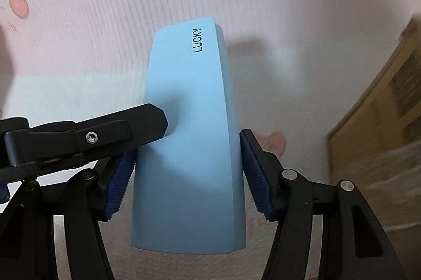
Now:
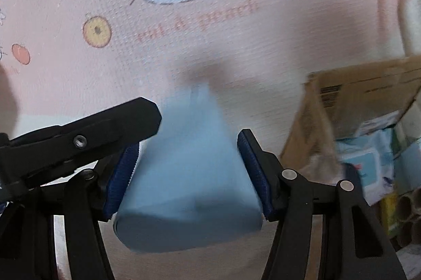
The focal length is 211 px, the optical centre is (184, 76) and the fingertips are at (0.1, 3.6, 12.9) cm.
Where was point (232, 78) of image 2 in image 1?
[270, 34]
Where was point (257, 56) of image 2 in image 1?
[300, 12]
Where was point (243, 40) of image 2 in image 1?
out of view
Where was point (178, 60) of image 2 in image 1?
[207, 7]
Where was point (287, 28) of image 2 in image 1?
out of view
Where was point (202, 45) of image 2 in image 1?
out of view
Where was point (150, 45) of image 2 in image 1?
out of view
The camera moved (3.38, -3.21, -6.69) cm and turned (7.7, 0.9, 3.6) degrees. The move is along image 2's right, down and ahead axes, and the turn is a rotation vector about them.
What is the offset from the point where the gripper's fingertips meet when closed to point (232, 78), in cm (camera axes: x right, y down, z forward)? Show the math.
Match in image 1: (270, 34)
Lens distortion: too large to triangulate
Depth ≈ 35.3 cm
Right of the camera ≈ 8.3 cm
Down from the camera ≈ 0.3 cm
Offset = (right, down, depth) − fingertips = (8.3, 0.3, 35.3) − (0.1, 3.6, 12.9) = (8.2, -3.3, 22.4) cm
Between the fingers? no
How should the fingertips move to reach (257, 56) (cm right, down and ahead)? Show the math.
Match in image 1: (300, 12)
Lens distortion: too large to triangulate
Depth ≈ 33.0 cm
Right of the camera ≈ 11.9 cm
Down from the camera ≈ -3.3 cm
Offset = (right, down, depth) − fingertips = (11.9, -3.3, 33.0) − (0.1, 3.6, 12.9) = (11.8, -6.9, 20.1) cm
Between the fingers? no
